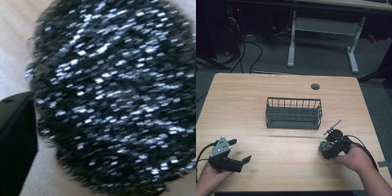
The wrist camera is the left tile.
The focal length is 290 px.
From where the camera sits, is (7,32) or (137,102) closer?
(137,102)

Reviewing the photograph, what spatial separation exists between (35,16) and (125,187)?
7.6 centimetres

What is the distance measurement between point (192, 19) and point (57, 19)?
0.061 metres

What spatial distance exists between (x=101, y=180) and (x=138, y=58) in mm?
33

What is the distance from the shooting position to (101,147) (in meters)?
0.072

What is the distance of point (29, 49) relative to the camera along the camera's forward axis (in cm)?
11.7

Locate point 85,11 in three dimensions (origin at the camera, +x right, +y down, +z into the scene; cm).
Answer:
(-0.3, -2.2, 7.3)

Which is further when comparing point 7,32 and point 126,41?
point 7,32

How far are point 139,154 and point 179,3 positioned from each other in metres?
0.069

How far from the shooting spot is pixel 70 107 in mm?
72

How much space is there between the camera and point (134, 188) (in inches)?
2.97

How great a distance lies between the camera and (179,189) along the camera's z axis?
0.387 ft

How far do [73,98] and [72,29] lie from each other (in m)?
0.017

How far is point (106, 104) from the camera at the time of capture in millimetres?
70

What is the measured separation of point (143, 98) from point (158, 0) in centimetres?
2.6

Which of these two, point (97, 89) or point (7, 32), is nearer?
point (97, 89)

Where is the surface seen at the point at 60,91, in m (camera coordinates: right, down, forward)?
(-0.009, -0.001, 0.073)

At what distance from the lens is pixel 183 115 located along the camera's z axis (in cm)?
7.0

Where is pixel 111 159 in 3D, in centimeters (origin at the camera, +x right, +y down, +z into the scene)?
(0.4, 1.5, 7.2)

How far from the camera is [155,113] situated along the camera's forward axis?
6.9 cm

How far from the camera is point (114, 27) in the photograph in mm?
72
